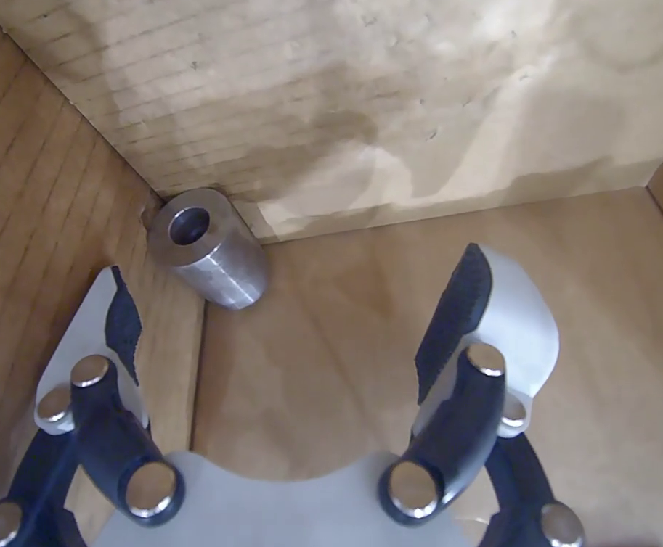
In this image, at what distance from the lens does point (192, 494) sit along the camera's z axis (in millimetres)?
62

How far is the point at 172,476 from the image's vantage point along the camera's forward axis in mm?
60

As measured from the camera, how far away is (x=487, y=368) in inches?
3.13

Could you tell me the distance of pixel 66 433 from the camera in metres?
0.076

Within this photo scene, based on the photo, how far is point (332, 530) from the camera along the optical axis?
62 mm

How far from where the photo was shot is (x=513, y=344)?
87 millimetres

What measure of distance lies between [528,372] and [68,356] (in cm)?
11.1

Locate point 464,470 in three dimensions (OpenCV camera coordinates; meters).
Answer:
(0.024, 0.036, 0.069)

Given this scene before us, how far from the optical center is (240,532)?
0.060m

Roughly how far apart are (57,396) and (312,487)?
2.40 inches

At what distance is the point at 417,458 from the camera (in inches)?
2.76

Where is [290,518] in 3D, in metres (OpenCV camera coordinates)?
(-0.007, 0.041, 0.062)

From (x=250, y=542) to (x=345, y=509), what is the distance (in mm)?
16

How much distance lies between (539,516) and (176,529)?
6.9cm
